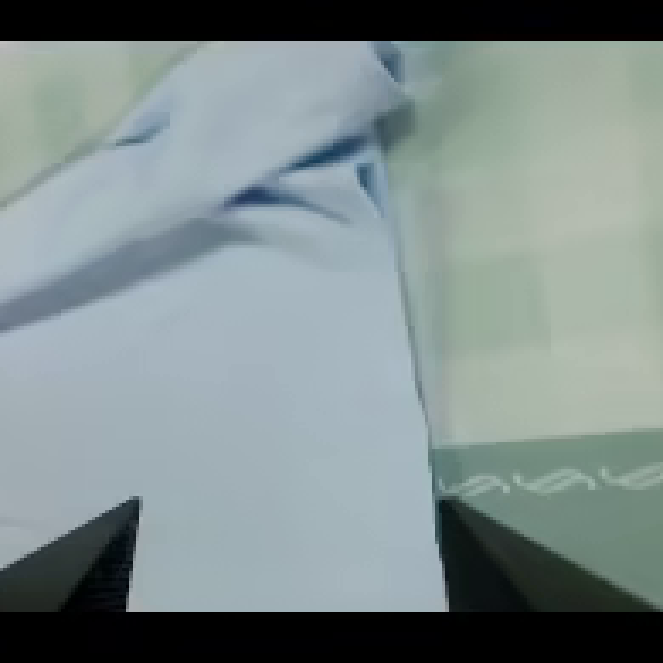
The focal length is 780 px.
In terms of depth, which comes first from the camera: point (25, 440) or point (518, 164)?
Point (518, 164) is in front.
From the camera, how far is point (593, 545)?
32.3 cm from the camera.
Could you work out the distance between point (593, 545) and point (379, 419)?
Just about 10.8 cm.
